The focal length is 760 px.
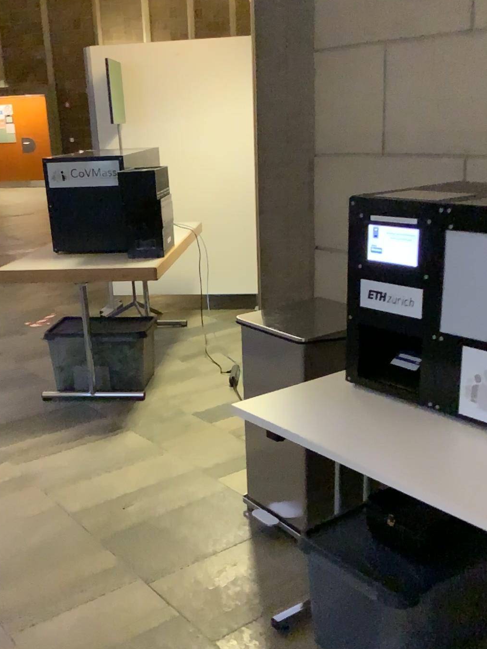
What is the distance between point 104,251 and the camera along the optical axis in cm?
405

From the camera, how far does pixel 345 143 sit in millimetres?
3129

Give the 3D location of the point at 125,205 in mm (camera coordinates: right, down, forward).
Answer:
(-628, -637, 4095)

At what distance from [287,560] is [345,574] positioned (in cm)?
68

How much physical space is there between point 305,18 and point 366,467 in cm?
214

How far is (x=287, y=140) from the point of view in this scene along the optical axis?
327cm

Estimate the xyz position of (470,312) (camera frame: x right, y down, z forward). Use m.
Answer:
(0.52, -0.03, 1.78)

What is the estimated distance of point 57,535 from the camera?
273 cm

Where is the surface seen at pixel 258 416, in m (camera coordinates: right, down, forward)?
(0.04, 0.23, 1.93)

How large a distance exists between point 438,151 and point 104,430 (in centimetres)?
199

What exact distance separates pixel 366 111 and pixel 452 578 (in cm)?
182

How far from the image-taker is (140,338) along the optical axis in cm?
447

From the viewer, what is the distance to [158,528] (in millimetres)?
2780

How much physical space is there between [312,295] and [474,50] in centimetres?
123

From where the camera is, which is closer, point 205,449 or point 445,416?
point 445,416

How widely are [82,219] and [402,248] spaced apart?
2.65 m

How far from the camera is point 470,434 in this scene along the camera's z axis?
178cm

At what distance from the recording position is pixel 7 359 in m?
4.76

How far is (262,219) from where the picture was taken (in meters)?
3.44
